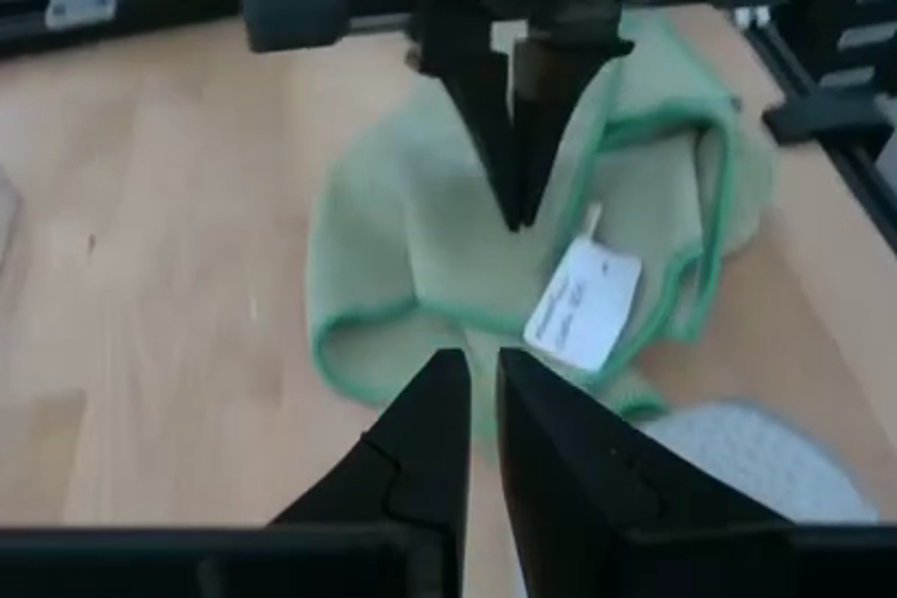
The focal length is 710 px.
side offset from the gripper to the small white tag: right 5 cm
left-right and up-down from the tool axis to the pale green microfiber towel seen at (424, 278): left 1 cm, down 5 cm
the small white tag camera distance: 28 cm
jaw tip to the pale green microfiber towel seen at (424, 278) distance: 18 cm
